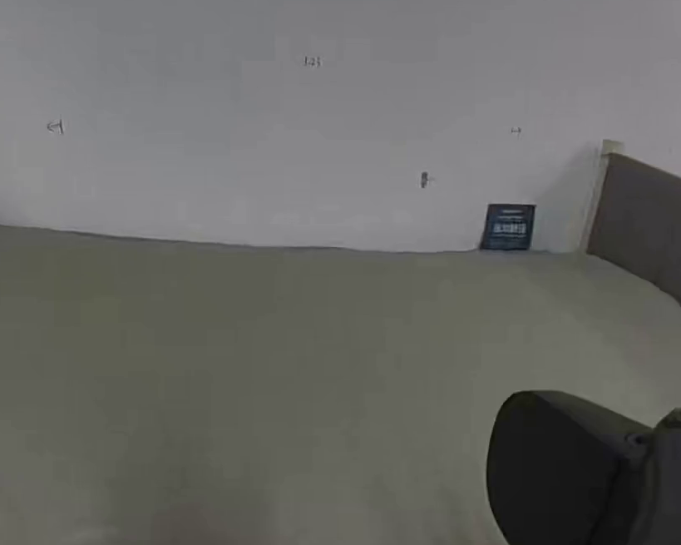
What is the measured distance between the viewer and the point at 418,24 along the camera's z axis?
108.1 centimetres

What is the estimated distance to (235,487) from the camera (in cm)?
52.9

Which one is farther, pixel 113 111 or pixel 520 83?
pixel 520 83

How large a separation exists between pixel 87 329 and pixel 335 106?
77.9cm

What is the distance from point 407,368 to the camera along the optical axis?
2.642 ft

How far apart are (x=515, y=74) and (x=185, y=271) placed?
1020mm

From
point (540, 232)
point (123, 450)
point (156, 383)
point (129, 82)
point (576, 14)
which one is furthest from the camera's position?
point (540, 232)

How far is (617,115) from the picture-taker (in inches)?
52.97

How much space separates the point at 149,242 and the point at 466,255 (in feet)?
2.776

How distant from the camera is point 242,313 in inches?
34.78

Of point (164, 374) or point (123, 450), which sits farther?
point (164, 374)

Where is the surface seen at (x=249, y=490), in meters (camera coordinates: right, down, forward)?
(-0.094, 0.264, 0.529)

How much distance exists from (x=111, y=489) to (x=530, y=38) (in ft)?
4.536

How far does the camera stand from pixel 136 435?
22.00 inches

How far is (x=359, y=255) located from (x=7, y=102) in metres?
0.995

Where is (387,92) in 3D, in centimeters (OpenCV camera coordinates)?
(13.3, -44.7, 114.4)

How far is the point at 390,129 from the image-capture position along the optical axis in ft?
3.903

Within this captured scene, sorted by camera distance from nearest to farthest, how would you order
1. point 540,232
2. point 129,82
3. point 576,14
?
point 129,82
point 576,14
point 540,232

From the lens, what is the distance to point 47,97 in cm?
94.5

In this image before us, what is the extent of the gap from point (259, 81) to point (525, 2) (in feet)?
2.560

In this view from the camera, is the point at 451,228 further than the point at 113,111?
Yes

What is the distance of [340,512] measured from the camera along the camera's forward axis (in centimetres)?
52.7

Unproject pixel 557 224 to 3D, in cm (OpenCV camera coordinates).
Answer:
(70.9, -12.5, 145.7)
